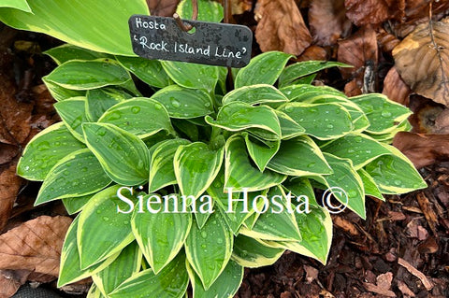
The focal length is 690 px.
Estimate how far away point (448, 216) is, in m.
0.669
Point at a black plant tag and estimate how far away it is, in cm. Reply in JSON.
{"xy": [189, 43], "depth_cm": 53.2}
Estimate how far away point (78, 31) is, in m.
0.573
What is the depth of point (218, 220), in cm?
54.2
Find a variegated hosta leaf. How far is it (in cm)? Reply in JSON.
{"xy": [89, 74], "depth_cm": 60.1}
